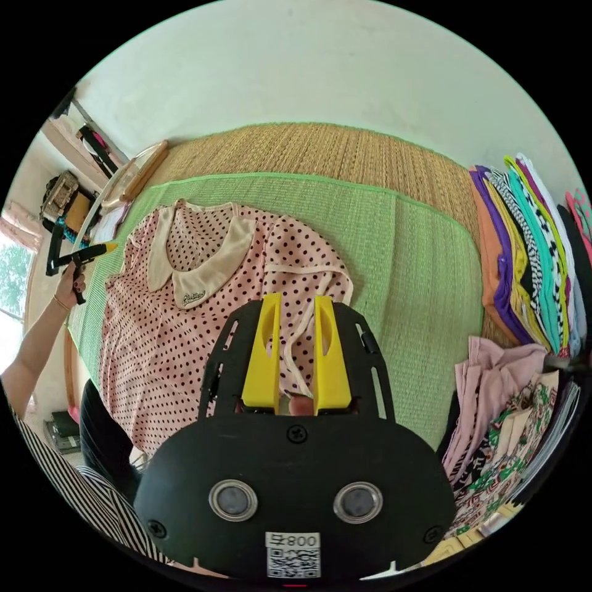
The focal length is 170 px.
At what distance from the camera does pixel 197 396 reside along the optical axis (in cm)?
22.4

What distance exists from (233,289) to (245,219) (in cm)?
13.2

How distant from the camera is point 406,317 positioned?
0.731 feet

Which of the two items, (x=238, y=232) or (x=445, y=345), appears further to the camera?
(x=238, y=232)

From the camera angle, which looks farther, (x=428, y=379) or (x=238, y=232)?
(x=238, y=232)

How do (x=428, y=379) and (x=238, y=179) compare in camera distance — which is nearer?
(x=428, y=379)

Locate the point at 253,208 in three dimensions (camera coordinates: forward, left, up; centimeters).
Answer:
(28.6, 8.4, 17.3)

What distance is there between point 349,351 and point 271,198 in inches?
12.75

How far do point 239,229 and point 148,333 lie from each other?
0.913 ft

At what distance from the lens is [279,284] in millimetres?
248

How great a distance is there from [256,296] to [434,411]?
0.334m

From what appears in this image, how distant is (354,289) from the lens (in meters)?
0.240

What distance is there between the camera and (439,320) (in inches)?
8.40

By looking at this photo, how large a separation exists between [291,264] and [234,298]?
103mm

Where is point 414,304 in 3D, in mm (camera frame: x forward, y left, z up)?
(225, -172, -3)

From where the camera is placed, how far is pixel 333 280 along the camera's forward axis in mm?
240

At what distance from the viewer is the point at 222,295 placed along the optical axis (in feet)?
0.874

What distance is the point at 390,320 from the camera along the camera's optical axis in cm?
22.5

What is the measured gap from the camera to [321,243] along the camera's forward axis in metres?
0.248

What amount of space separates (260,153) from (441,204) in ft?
1.430

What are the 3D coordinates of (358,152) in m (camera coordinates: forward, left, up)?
(0.297, -0.138, 0.344)
